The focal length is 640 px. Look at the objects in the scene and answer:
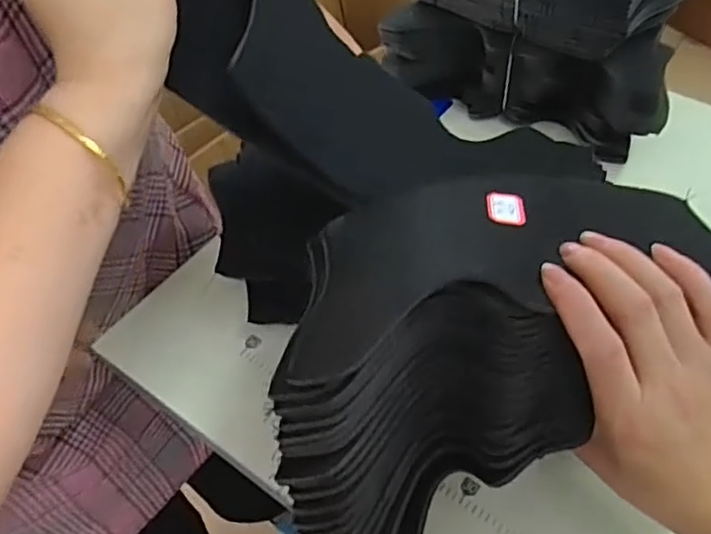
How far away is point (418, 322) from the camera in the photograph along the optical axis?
0.984ft

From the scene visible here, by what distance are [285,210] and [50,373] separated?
0.691ft

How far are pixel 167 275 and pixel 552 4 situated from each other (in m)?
0.391

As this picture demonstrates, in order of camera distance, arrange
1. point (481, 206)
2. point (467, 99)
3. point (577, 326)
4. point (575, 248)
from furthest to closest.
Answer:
point (467, 99) → point (481, 206) → point (575, 248) → point (577, 326)

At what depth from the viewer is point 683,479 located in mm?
278

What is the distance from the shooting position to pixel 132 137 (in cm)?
31.3

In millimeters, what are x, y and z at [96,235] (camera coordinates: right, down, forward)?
(-117, -14, 307)

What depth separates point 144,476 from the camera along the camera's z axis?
2.133 feet

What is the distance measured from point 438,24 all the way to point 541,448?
0.424 meters

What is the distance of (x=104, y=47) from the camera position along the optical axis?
29.4 cm

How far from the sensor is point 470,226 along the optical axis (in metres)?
0.332

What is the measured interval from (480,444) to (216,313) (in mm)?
328

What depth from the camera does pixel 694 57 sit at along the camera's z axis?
1.820 meters

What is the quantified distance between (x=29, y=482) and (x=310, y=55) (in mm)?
407

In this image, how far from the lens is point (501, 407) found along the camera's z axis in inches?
11.67

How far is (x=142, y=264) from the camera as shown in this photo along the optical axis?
0.532 metres

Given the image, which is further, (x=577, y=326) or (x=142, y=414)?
(x=142, y=414)

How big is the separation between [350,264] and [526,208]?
100 millimetres

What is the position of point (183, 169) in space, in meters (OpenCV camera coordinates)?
(-0.153, -0.088, 0.596)

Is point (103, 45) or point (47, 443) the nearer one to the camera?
point (103, 45)

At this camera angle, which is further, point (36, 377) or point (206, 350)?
point (206, 350)

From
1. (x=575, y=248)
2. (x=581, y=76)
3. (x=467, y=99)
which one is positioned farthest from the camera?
(x=467, y=99)

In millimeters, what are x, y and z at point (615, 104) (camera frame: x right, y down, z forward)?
(227, -142, 536)
